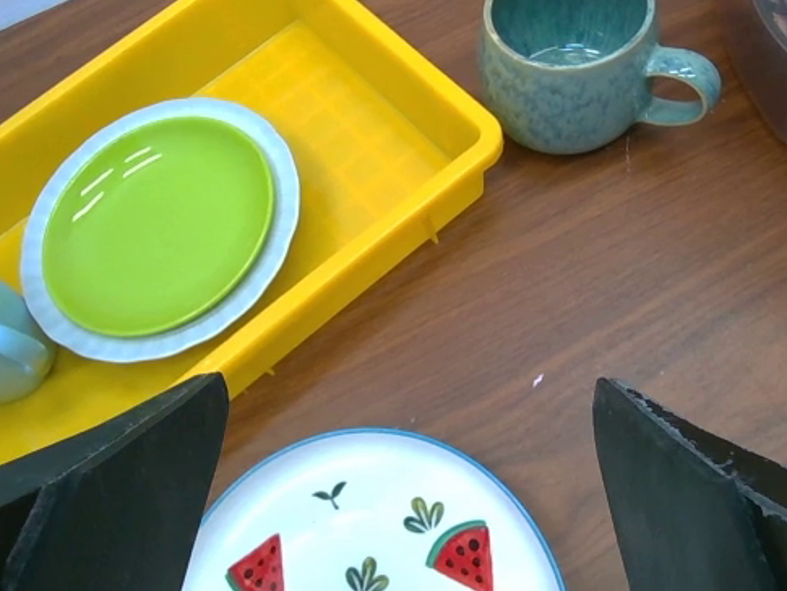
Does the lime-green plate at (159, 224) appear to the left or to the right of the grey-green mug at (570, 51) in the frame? left
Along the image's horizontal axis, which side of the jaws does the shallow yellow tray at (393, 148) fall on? left
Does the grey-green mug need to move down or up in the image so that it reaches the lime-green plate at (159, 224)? down
